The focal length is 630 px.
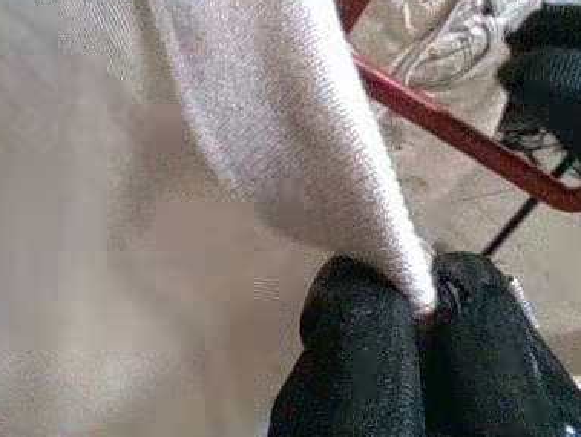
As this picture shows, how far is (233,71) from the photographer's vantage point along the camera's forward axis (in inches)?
3.07

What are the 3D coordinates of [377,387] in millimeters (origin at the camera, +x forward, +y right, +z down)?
(62, 9, 17)

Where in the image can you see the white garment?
[48,244]

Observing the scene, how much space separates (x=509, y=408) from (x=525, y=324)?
13mm

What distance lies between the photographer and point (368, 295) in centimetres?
7.2

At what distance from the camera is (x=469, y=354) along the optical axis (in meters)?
0.066

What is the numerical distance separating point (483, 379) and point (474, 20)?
59.8 cm

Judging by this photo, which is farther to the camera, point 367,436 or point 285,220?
point 285,220

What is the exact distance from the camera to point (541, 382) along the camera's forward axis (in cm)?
6.2

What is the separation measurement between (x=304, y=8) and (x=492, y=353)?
0.043m

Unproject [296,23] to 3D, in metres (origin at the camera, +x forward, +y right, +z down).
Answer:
(0.071, 0.001, -0.022)

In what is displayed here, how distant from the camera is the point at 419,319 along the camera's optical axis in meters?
0.074

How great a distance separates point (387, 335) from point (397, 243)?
12 mm

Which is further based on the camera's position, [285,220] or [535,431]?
[285,220]

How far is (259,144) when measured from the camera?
7.9 cm

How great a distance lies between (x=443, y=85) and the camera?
25.49 inches

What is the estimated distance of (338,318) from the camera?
0.230ft
